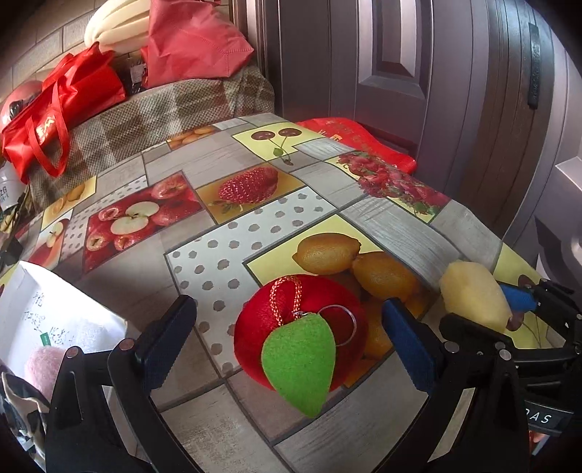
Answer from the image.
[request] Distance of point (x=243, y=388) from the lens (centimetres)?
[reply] 10.7 cm, roughly.
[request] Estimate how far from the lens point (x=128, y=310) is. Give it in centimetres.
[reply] About 13.9 cm.
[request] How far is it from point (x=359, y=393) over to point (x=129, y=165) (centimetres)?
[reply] 45.8 cm or so.
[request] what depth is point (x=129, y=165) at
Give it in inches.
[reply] I'd estimate 12.7 in.
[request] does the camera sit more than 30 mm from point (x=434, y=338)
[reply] yes
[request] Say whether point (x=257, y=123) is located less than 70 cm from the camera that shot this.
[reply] yes
